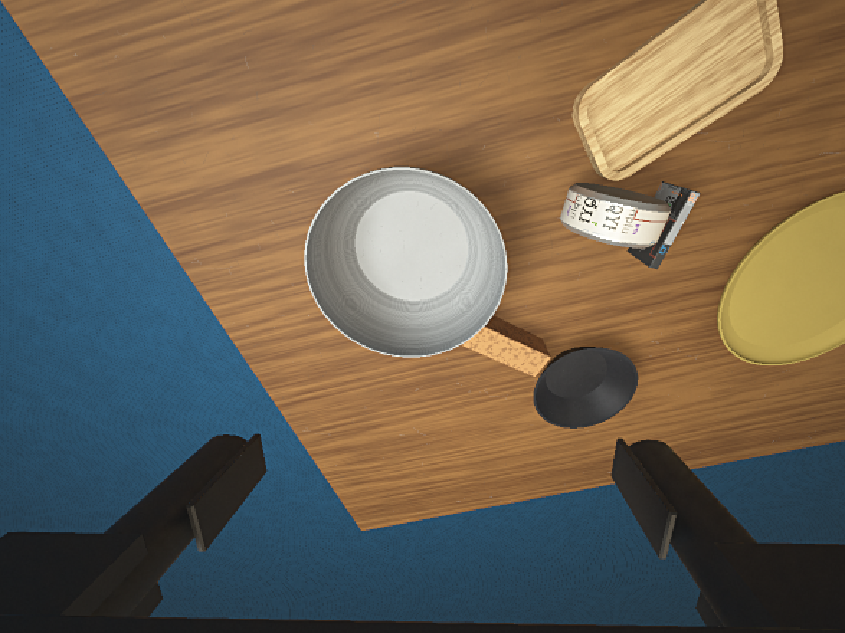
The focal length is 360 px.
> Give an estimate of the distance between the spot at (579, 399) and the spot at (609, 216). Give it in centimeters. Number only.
27.4
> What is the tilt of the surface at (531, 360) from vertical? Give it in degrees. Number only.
90
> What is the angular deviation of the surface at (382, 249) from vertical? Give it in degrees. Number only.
90
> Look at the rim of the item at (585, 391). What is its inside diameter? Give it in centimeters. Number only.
12.0
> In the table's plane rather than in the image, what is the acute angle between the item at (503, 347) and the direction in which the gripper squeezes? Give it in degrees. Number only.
29
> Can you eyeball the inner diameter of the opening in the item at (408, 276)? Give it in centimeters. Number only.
16.5
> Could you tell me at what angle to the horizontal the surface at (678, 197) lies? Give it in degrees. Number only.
89
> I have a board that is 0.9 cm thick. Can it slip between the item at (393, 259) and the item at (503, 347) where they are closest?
Yes
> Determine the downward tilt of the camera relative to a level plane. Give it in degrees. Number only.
61
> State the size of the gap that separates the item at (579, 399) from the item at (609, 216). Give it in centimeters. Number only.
12.6
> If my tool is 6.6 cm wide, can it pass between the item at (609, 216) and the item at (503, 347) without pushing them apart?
Yes
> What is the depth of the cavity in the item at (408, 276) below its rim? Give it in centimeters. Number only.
6.6
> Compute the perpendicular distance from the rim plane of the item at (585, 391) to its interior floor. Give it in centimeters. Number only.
3.2
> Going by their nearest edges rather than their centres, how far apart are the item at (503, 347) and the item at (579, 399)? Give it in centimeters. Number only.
0.8
